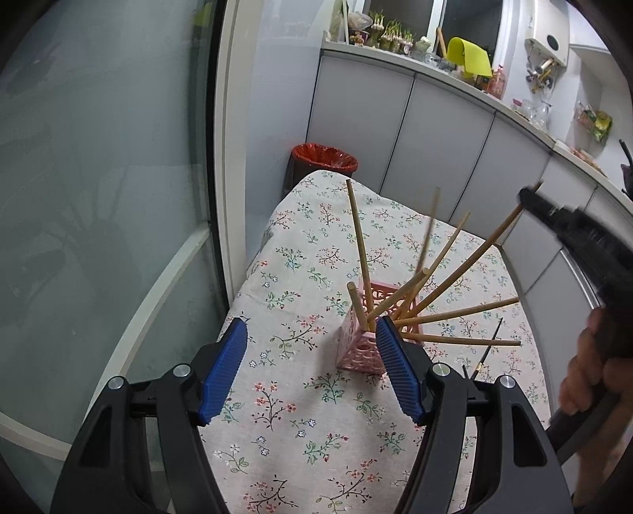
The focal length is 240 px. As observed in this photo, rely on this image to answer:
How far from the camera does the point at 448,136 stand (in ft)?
2.76

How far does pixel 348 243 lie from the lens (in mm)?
468

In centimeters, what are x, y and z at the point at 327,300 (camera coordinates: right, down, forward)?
(2.4, 5.9, 36.7)

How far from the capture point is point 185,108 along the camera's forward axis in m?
0.15

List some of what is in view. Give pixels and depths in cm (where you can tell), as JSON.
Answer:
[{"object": "black chopstick", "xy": [486, 352], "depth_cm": 32.9}, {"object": "pink lattice holder", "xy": [362, 348], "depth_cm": 25.0}, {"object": "red-lined bin", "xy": [324, 157]}, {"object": "floral tablecloth", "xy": [300, 253], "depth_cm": 42.1}]

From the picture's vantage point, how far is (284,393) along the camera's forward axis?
0.840ft

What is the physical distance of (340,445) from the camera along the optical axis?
0.713 feet

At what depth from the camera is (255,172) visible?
622mm

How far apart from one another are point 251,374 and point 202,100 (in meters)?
0.29

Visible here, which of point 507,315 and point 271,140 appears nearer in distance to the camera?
point 507,315

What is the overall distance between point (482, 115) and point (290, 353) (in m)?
1.15

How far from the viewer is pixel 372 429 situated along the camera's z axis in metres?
0.23

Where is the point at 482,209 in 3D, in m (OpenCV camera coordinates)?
(0.871, -0.265, 1.007)

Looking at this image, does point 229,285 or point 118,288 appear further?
point 229,285

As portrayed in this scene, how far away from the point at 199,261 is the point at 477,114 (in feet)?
3.78

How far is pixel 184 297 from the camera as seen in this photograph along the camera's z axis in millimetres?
225

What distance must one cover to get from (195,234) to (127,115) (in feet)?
0.49

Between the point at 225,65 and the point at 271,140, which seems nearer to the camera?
the point at 225,65
